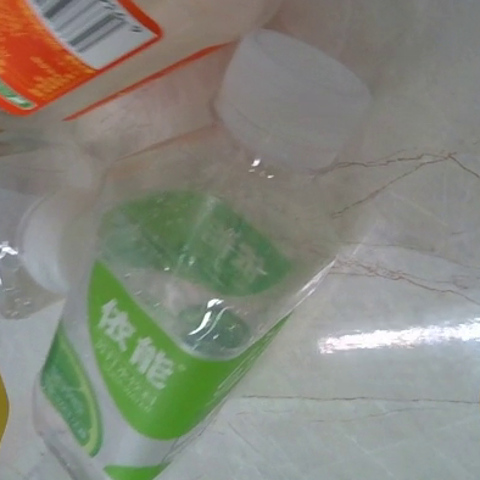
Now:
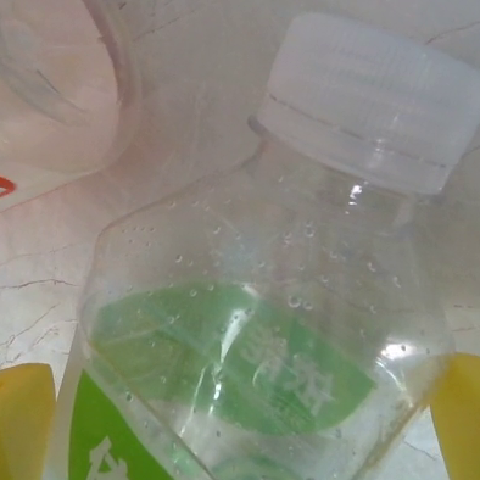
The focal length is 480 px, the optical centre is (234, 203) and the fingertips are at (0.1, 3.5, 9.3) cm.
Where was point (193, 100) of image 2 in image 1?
out of view
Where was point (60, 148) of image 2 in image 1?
[208, 6]
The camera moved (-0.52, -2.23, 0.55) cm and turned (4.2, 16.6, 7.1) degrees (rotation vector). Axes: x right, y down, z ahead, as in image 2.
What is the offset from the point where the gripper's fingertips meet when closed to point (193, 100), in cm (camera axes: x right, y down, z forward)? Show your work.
In image 1: out of view, so can't triangulate
Depth by eye ≈ 11.9 cm
Right of the camera = (x - centre x) × depth / focal length = (193 - 234) × 11.9 / 480 = -1.0 cm
Down from the camera = (y - centre y) × depth / focal length = (100 - 203) × 11.9 / 480 = -2.6 cm
Offset = (right, down, depth) - fingertips = (-1.0, -2.6, 11.9) - (0.1, 3.5, 9.3) = (-1.1, -6.1, 2.6) cm
Between the fingers? no
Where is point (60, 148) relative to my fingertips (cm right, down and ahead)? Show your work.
In image 1: (208, 6)
Lens distortion: small
Corrected for the turn = (208, 6) rotated by (-4.2, -16.6, -7.1) degrees = (41, 48)
Disparity in y = 48 - 148 = -100 px
Pixels from centre = 48 - 203 = -155 px
Depth = (focal length × move down - pixels from centre × move ahead) / disparity = (480 × (-2.23) - (-155) × 0.55) / (-100) = (-1070.4 - (-85.25)) / (-100) = -985.15 / (-100) = 9.9 cm
Right of the camera = (x - centre x) × depth / focal length = (60 - 234) × 9.9 / 480 = -3.6 cm
Down from the camera = (y - centre y) × depth / focal length = (148 - 203) × 9.9 / 480 = -1.1 cm
Offset = (right, down, depth) - fingertips = (-3.6, -1.1, 9.9) - (0.1, 3.5, 9.3) = (-3.7, -4.6, 0.6) cm
Between the fingers? no
